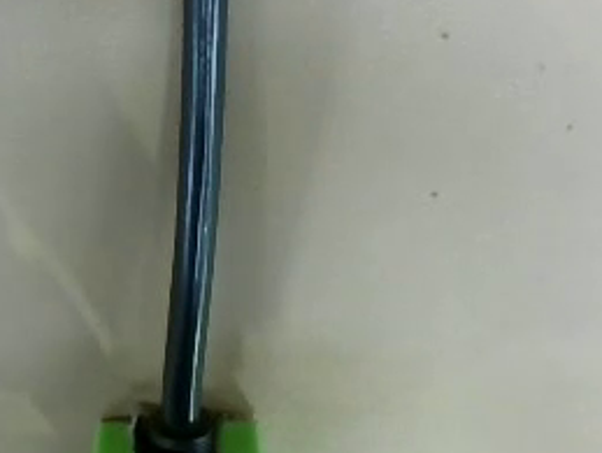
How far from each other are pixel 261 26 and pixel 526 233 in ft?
0.198

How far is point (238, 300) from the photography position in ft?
0.478

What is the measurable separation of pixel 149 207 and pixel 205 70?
0.027 metres

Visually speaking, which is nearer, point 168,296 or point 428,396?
point 168,296

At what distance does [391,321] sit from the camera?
15.2 cm

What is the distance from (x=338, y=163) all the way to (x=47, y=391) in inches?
2.63

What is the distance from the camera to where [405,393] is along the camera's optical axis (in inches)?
6.28

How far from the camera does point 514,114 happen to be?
5.49 inches

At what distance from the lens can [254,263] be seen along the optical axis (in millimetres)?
143

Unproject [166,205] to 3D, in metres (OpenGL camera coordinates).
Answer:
(-0.022, 0.003, -0.137)

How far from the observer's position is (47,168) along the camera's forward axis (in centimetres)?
13.1

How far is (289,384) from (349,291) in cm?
2.2

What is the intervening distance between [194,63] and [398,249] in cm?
4.9

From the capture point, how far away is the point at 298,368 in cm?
15.3

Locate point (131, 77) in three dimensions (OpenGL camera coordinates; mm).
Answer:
(-26, 23, -127)

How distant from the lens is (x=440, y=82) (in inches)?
5.32

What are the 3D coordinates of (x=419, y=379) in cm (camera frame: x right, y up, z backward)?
(2.3, -2.9, -15.9)

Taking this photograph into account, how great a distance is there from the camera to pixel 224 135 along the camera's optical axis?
0.133 m

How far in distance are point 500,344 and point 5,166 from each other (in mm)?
96

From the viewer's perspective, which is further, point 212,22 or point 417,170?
point 417,170

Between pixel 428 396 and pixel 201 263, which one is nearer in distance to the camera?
pixel 201 263
